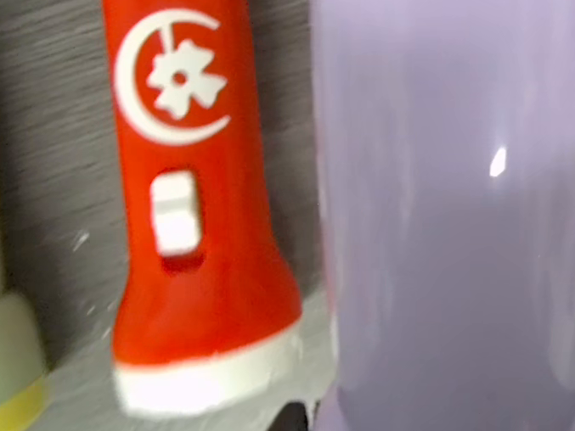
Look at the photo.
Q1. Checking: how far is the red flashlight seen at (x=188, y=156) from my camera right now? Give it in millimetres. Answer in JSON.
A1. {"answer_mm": 159}

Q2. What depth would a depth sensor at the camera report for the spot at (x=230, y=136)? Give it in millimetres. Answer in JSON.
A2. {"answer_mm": 160}

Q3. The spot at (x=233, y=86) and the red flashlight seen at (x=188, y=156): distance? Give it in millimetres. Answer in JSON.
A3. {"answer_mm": 20}

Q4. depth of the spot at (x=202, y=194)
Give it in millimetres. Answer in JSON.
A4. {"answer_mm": 160}

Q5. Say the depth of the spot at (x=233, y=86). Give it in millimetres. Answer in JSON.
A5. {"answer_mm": 159}

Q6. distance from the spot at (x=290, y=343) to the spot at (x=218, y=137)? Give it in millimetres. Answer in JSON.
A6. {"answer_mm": 55}

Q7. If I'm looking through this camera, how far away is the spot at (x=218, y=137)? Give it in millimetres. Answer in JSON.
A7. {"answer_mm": 159}

